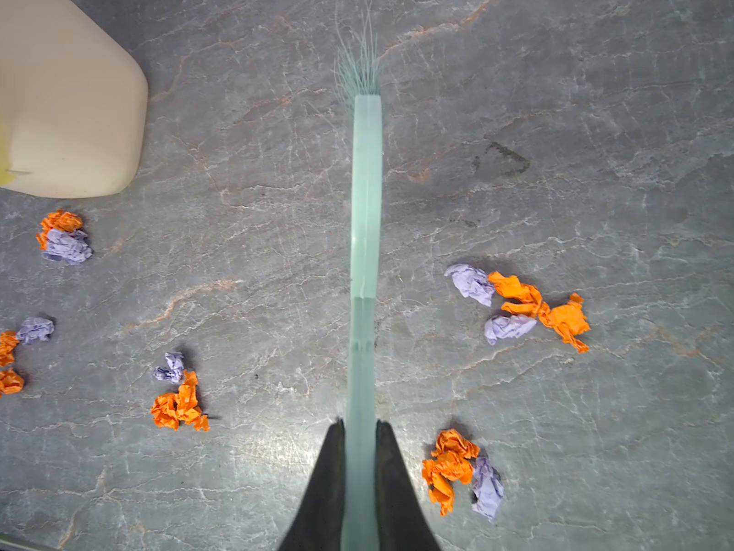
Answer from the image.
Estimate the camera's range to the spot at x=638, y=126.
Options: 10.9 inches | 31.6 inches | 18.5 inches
10.9 inches
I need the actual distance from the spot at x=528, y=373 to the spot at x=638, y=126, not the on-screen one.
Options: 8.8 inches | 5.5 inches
8.8 inches
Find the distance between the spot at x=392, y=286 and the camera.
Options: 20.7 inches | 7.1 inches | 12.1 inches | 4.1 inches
12.1 inches
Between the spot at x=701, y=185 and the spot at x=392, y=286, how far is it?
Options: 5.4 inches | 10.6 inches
10.6 inches
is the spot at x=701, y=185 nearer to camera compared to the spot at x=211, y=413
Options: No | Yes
Yes
